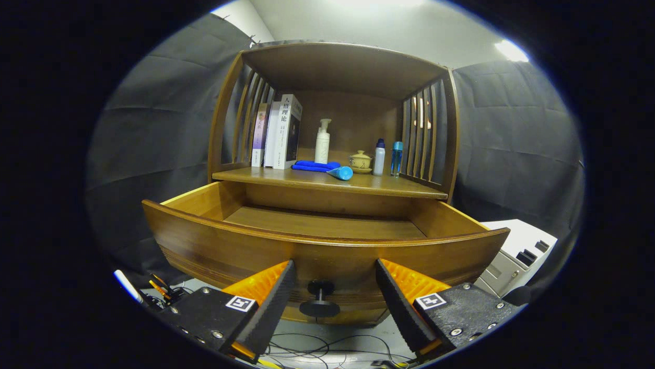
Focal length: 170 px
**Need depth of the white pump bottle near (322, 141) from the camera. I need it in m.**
about 0.537 m

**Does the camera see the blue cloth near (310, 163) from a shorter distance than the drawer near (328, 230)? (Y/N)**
N

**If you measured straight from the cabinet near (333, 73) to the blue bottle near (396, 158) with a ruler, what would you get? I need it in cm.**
about 39.1 cm

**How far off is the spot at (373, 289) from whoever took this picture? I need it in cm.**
about 13.8 cm

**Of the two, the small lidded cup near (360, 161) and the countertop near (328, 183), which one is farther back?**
the small lidded cup

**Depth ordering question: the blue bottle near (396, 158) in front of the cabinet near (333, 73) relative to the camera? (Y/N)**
N

